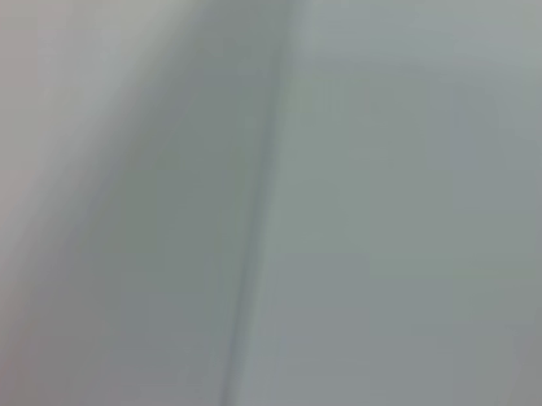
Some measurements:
nearer the camera, the surface at (52, 90) or the surface at (112, 286) ... The surface at (52, 90)
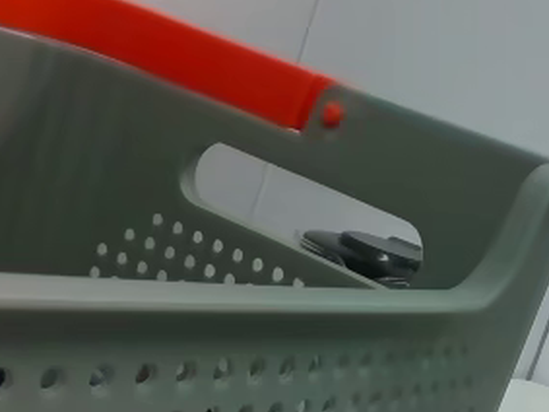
nearer the camera, the surface at (92, 18) or the surface at (146, 296) ... The surface at (146, 296)
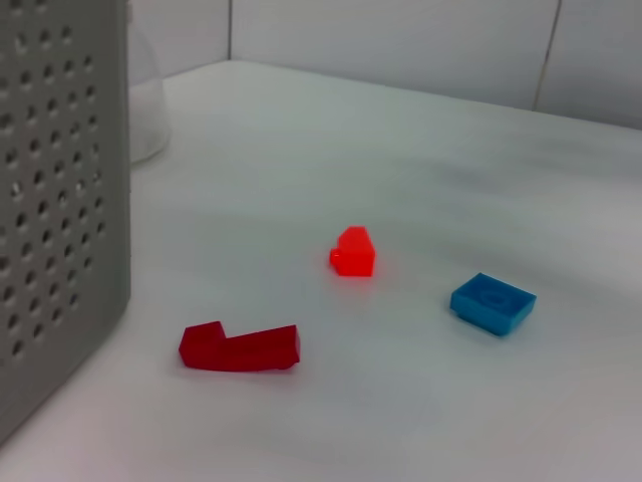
nearer the camera, the surface at (265, 59) or the surface at (366, 174) ... The surface at (366, 174)
